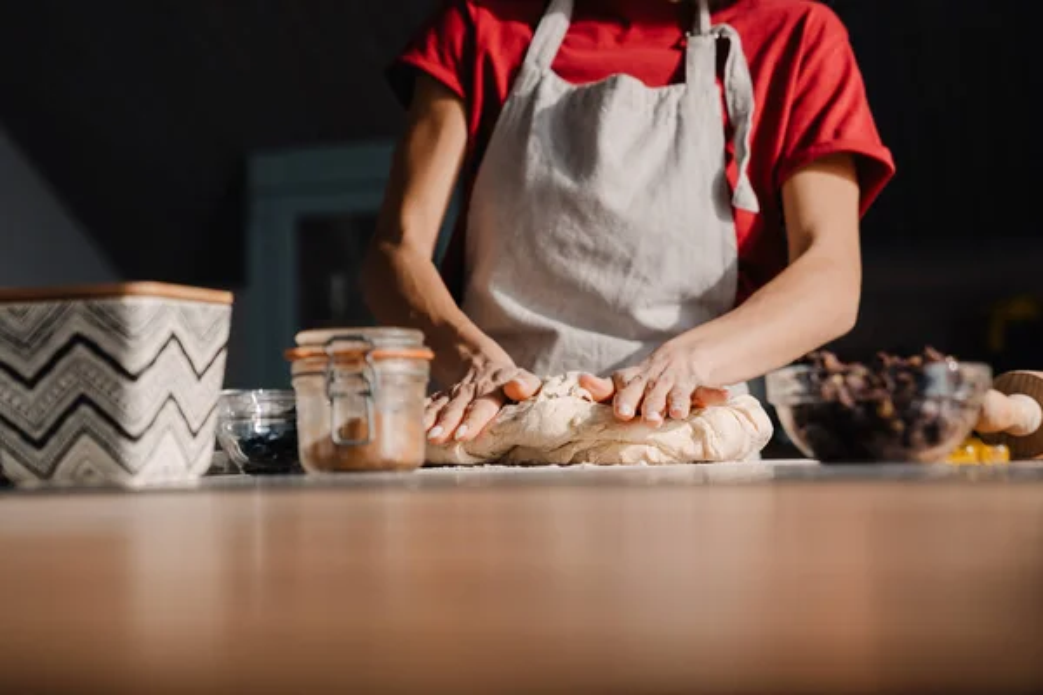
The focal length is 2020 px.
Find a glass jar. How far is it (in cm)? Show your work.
Pixel: (360, 398)
Opposite edges: (360, 329), (360, 469)
Size in the image = 469 - 329 = 140 px
Physical size ≈ 9.7 cm
Depth = focal length · physical size / size in the image = 2020 · 9.7 / 140 = 140.0 cm
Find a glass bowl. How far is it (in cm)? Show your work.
Pixel: (878, 410)
Opposite edges: (777, 414), (981, 407)
Size in the image = √((981 - 777)² + (414 - 407)²) = 204 px
Physical size ≈ 14.9 cm
Depth = focal length · physical size / size in the image = 2020 · 14.9 / 204 = 147.5 cm
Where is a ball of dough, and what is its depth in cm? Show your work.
Pixel: (605, 436)
Opposite edges: (428, 447), (769, 430)
Size in the image = √((769 - 428)² + (447 - 430)²) = 341 px
Physical size ≈ 28.8 cm
Depth = focal length · physical size / size in the image = 2020 · 28.8 / 341 = 170.6 cm
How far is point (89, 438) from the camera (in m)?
1.323
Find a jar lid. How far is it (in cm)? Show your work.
Pixel: (355, 353)
Opposite edges: (285, 353), (433, 353)
Size in the image = 433 - 285 = 148 px
Physical size ≈ 10.1 cm
Depth = focal length · physical size / size in the image = 2020 · 10.1 / 148 = 137.9 cm
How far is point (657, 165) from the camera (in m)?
2.398
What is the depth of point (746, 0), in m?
2.473
